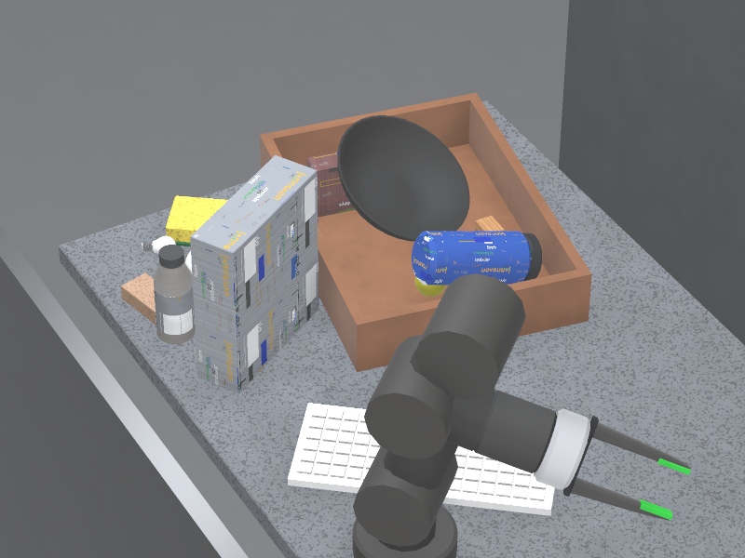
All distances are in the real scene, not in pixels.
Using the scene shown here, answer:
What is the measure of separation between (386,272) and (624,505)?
0.666 metres

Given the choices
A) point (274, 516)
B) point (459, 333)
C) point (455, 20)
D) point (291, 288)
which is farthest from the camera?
point (455, 20)

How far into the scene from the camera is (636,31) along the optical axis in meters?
3.293

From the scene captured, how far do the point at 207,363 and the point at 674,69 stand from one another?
0.748 m

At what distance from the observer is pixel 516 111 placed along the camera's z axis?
15.199ft

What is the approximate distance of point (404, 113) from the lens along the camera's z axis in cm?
328.2

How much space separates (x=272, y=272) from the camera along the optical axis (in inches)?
115.60

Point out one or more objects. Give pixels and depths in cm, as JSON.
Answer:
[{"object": "box", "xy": [255, 272], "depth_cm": 289.7}, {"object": "bulb", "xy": [157, 244], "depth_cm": 315.3}]

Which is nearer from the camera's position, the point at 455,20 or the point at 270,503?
the point at 270,503

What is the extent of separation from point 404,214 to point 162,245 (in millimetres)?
309

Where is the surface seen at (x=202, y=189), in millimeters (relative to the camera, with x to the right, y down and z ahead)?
(-302, -160, 4445)

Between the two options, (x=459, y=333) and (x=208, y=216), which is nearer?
(x=459, y=333)

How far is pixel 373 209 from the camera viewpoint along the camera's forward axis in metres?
3.147

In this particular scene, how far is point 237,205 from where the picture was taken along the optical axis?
9.504ft

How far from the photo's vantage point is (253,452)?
2890 mm

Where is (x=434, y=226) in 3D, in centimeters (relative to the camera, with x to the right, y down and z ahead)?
(7.8, -6.7, 316.1)

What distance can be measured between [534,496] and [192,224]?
628 mm

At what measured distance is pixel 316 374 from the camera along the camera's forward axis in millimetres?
2995
